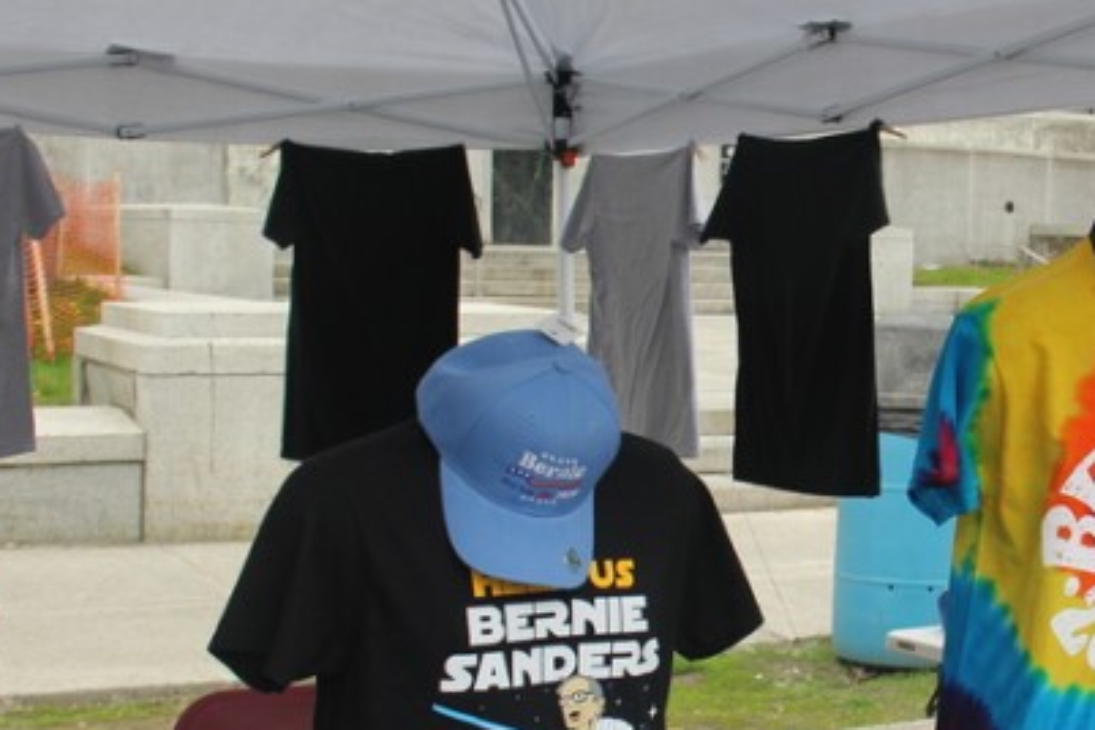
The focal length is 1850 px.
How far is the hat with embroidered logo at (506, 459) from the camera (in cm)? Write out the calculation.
Edge pixels: (528, 329), (528, 588)
True span: about 35.1 cm
Span in pixels = 588 - 329 = 259 px
Distance = focal length * true span / span in pixels = 1850 * 35.1 / 259 = 250.7 cm
